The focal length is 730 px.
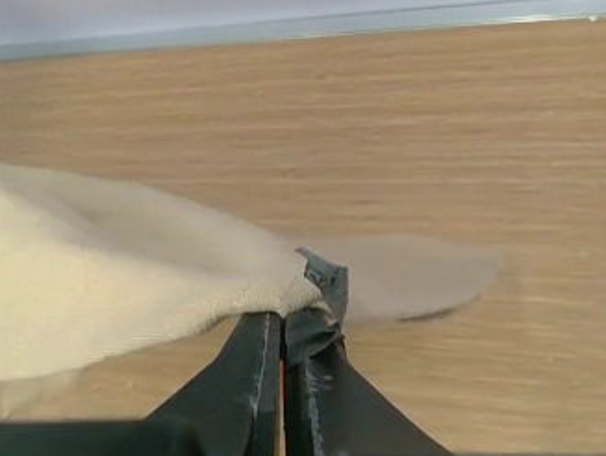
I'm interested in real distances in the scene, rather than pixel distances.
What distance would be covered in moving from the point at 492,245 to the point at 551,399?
0.137m

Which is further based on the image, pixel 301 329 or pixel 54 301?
pixel 54 301

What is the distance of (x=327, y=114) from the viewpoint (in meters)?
0.733

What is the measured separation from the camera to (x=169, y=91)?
0.813 metres

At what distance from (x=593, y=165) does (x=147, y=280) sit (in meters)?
0.517

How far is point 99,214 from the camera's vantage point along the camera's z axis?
8.48 inches

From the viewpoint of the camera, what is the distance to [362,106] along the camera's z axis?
2.369 feet

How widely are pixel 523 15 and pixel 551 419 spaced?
383 millimetres

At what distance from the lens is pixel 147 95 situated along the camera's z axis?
0.823 m

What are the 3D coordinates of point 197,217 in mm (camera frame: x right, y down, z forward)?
(-31, -3, 215)

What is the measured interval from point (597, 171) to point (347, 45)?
0.936ft

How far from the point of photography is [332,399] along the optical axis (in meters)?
0.092

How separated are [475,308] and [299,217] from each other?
18.9 cm

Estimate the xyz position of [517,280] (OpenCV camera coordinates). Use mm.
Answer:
(179, 44, 606)

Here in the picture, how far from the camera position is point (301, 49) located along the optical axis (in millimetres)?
776

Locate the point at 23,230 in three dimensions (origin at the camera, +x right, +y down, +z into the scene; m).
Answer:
(-0.080, 0.001, 0.206)

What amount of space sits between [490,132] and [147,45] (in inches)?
16.66

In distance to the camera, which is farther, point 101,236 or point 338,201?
point 338,201

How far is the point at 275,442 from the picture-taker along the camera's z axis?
8.1 cm

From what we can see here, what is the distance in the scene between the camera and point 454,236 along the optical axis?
0.640 m

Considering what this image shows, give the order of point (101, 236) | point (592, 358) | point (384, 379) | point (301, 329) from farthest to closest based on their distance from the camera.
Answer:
point (384, 379) > point (592, 358) > point (101, 236) > point (301, 329)

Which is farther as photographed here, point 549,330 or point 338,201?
point 338,201

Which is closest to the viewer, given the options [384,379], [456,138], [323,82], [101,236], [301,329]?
[301,329]
